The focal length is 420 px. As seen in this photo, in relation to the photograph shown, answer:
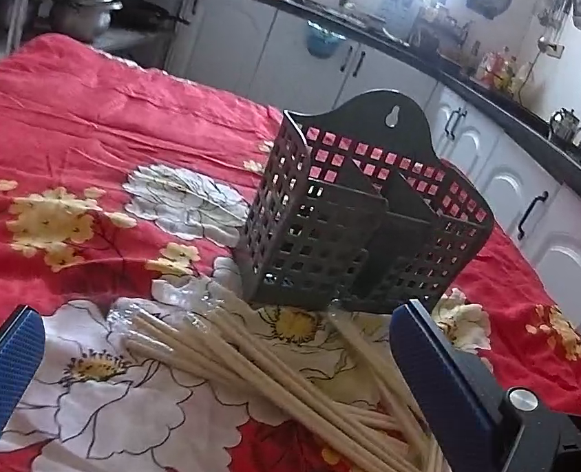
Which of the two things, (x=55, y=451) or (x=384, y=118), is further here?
(x=384, y=118)

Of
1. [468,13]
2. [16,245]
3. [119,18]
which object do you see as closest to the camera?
[16,245]

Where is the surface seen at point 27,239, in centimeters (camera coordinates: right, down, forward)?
(-17.2, 0.6, 24.2)

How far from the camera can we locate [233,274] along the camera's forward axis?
314mm

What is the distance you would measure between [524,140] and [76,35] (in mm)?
1343

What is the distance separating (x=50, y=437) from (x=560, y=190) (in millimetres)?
963

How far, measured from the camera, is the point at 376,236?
0.954 feet

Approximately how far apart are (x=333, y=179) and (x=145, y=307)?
0.174 meters

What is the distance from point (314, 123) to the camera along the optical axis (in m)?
0.303

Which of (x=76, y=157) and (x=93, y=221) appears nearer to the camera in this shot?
(x=93, y=221)

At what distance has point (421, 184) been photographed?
36.3cm

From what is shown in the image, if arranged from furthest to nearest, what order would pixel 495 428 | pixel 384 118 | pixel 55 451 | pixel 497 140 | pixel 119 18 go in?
pixel 119 18 → pixel 497 140 → pixel 384 118 → pixel 55 451 → pixel 495 428

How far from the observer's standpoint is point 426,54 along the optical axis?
2.007m

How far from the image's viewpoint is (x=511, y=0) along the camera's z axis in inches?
78.79

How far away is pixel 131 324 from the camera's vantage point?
0.757 ft

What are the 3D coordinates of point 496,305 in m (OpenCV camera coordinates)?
(0.237, 0.082, 0.440)

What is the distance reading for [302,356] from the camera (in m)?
0.265

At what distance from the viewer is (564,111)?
1.259m

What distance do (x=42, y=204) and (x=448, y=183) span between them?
1.092 feet

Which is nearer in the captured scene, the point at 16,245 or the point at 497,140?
the point at 16,245

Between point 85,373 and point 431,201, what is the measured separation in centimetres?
31.3

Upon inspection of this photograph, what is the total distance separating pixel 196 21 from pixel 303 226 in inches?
73.97

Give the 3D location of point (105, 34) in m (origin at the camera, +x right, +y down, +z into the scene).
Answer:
(-0.644, -0.726, 1.294)
